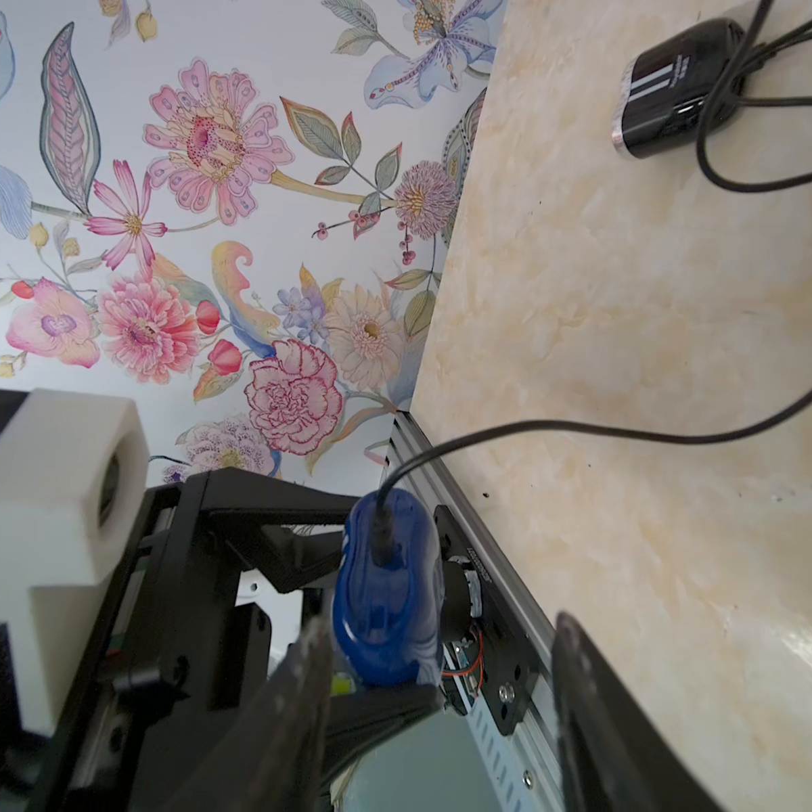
how much further forward from the fingertips to the shaver
Tell me briefly.
Looks like 28 millimeters.
Checking alignment with the shaver: does the arm go left or right? Tell me briefly.
Should be left.
